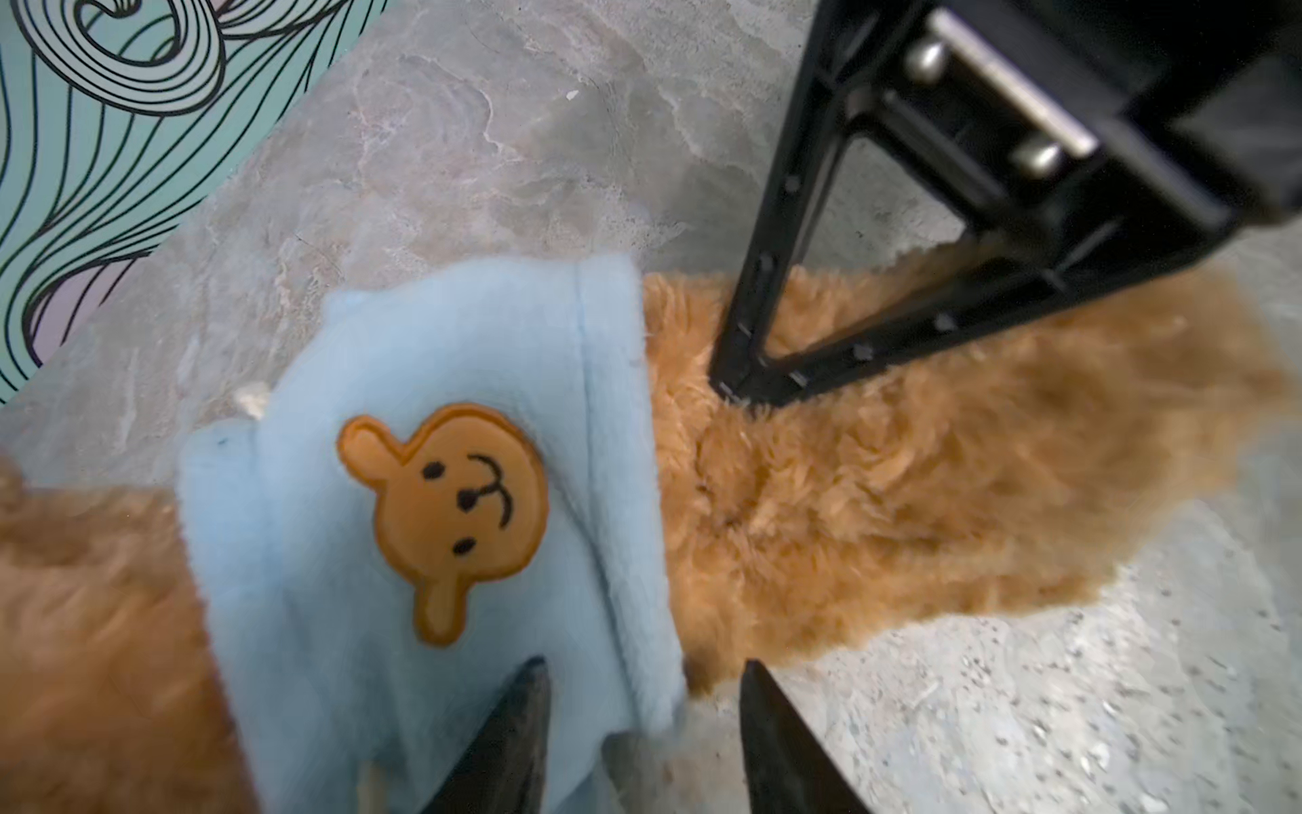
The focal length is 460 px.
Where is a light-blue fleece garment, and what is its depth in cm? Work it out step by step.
Position in the image: (522, 337)
Opposite edges: (192, 570), (659, 519)
Size in the image = √((659 - 192)² + (570 - 519)²) = 470 px
Actual size ≈ 8.6 cm
Depth = focal length × actual size / size in the image = 460 × 8.6 / 470 = 8.4 cm
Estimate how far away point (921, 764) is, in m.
0.132
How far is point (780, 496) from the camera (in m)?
0.109
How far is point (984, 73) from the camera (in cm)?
6.2
